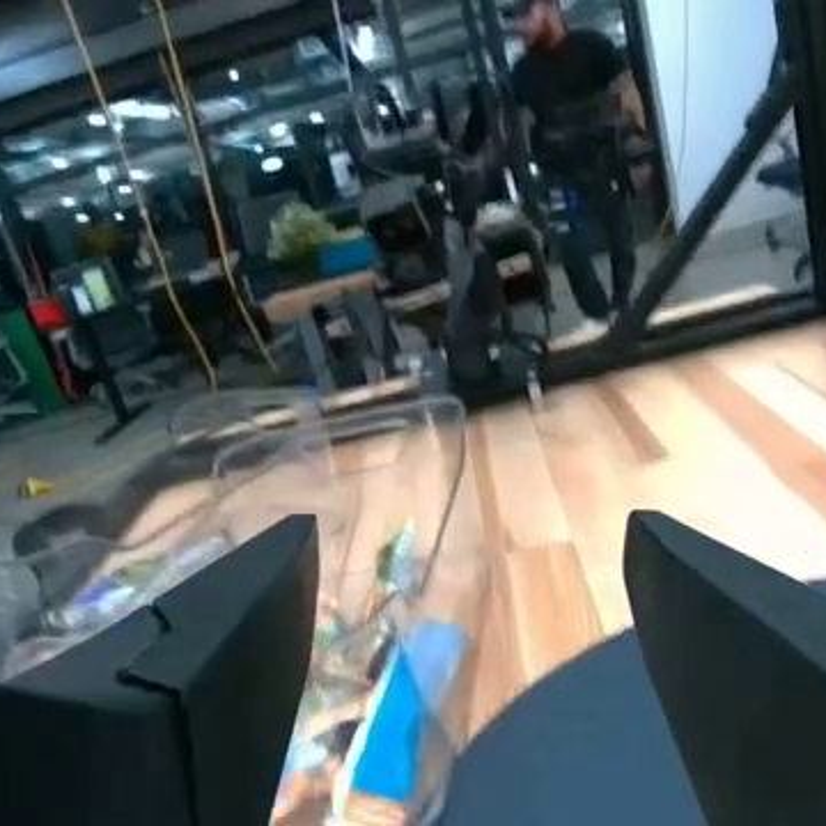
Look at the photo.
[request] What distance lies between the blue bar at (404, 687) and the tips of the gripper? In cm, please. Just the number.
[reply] 26.6
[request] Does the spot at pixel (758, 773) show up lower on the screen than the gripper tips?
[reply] yes
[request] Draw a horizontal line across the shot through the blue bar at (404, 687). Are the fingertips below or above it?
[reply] above
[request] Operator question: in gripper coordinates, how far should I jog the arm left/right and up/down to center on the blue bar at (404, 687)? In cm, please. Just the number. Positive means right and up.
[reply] [-1.3, -18.4]
